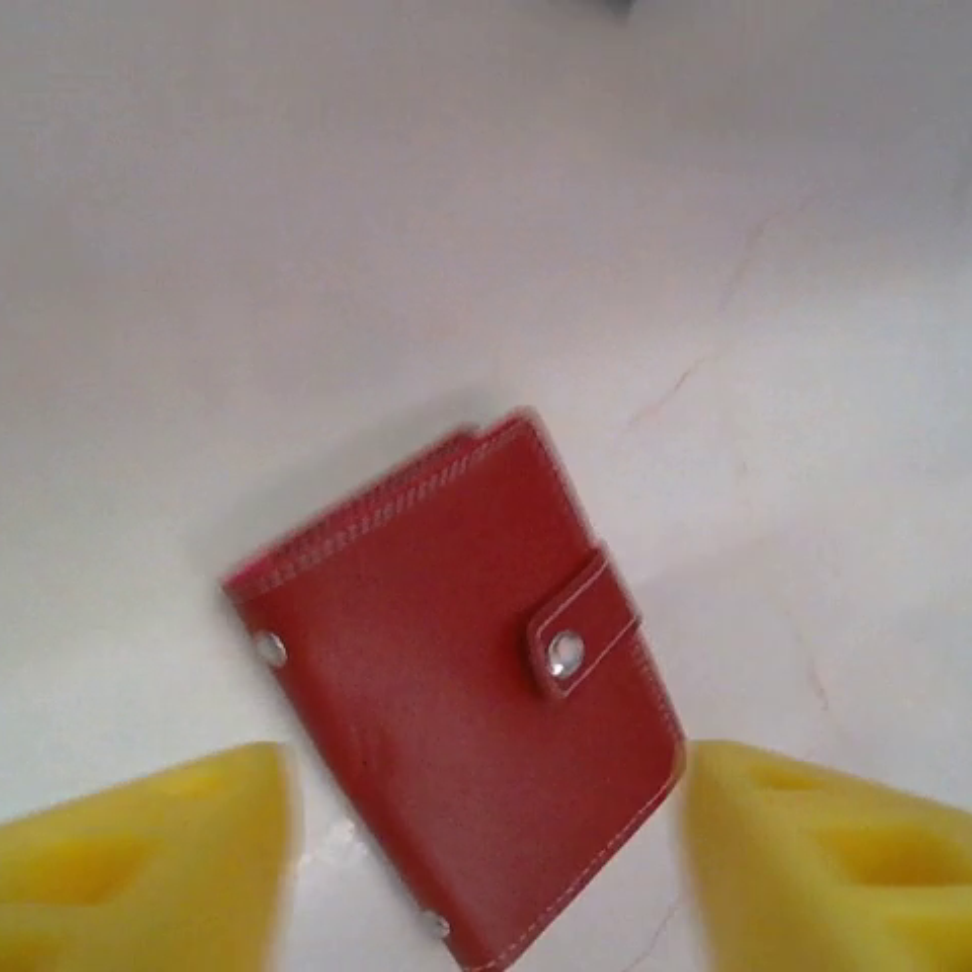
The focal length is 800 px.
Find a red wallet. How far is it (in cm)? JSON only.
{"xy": [442, 626], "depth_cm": 17.3}
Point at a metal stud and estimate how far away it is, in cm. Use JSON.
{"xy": [568, 646], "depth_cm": 18.4}
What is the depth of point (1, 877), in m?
0.065
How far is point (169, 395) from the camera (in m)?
0.164
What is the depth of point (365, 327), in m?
0.186
